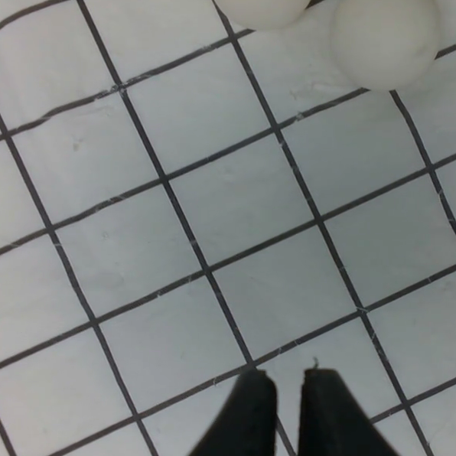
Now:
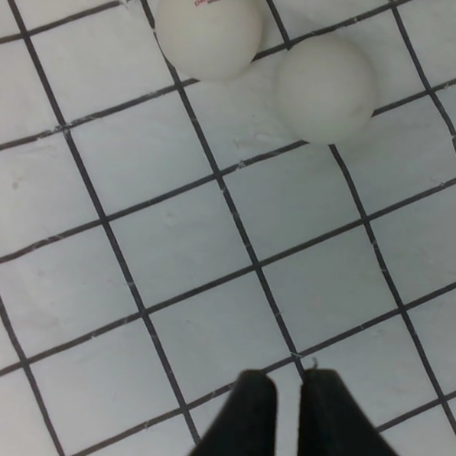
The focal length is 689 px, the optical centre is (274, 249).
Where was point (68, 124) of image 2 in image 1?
[124, 83]
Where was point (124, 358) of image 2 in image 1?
[189, 316]
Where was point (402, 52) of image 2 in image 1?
out of view
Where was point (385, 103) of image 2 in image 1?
[449, 44]
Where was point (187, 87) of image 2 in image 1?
[241, 39]
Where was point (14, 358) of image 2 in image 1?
[84, 318]
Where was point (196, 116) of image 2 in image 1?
[251, 68]
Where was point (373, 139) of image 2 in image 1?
[437, 83]
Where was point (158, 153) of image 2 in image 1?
[215, 108]
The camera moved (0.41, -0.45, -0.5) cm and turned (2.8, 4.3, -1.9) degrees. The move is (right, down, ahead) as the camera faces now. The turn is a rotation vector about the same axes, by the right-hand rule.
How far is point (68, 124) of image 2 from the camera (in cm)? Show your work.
In image 1: (124, 83)
Lens distortion: small
Corrected for the turn = (124, 83) rotated by (-2.8, -4.3, 1.9) degrees = (76, 110)
Shift in y = 110 - 124 = -14 px
Pixels from centre = 110 - 249 = -139 px
Depth = (focal length * move down - pixels from centre * move ahead) / shift = (689 * (-0.45) - (-139) * (-0.5)) / (-14) = (-310.05 - 69.5) / (-14) = -379.55 / (-14) = 27.1 cm
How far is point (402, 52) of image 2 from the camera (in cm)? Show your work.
In image 1: out of view, so can't triangulate
Depth by eye ≈ 28.5 cm
